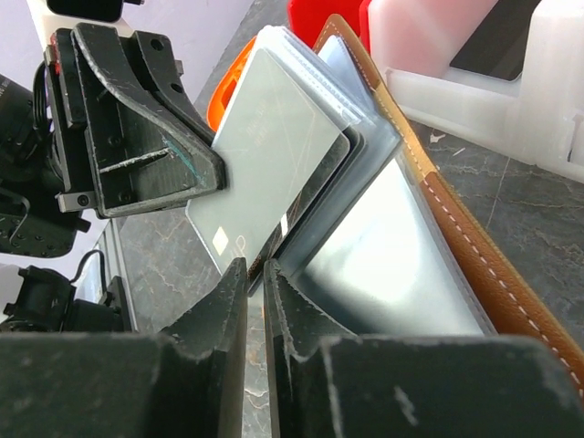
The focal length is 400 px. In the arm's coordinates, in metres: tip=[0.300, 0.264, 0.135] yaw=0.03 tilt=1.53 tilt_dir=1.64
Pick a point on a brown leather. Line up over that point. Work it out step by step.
Brown leather: at (520, 315)
Where the gripper would land: (254, 264)
Gap right in the image ≈ 0.078 m
Gap up in the image ≈ -0.042 m
Image right, in the arm's axes = (cos(yaw), sin(yaw)) = (cos(0.03), sin(0.03)) = (1.000, 0.030)
Image up, in the arm's axes = (-sin(yaw), cos(yaw)) = (-0.030, 1.000)
Move = gap right * image right + gap up * image up = 0.078 * (1.000, 0.030) + (-0.042) * (-0.030, 1.000) = (0.079, -0.040) m
Target = tip + move = (0.300, 0.264) + (0.079, -0.040) = (0.379, 0.224) m
Distance to move = sqrt(0.079^2 + (-0.040)^2) = 0.089 m
Lined up already (within 0.02 m)? 0.089 >= 0.02, so no
